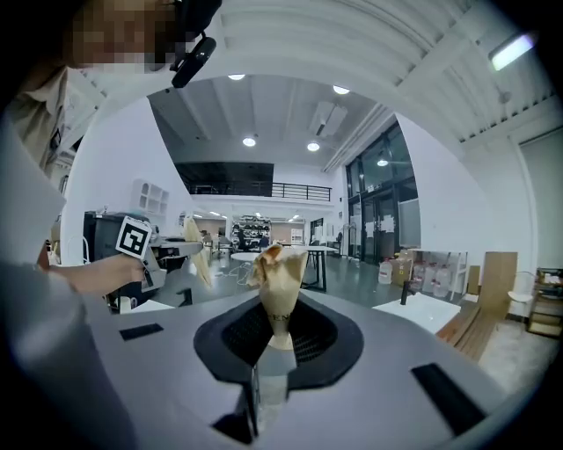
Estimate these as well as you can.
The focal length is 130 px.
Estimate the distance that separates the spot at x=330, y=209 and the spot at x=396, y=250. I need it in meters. 4.08 metres.
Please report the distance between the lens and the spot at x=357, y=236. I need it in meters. 5.15 metres.
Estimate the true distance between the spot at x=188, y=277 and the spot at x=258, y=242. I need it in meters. 4.28 metres.
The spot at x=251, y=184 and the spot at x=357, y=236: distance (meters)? 5.98 metres.
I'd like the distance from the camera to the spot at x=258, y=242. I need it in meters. 6.51 metres.
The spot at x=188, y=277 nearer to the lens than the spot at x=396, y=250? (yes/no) Yes.
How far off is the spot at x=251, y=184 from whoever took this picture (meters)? 7.10 metres.
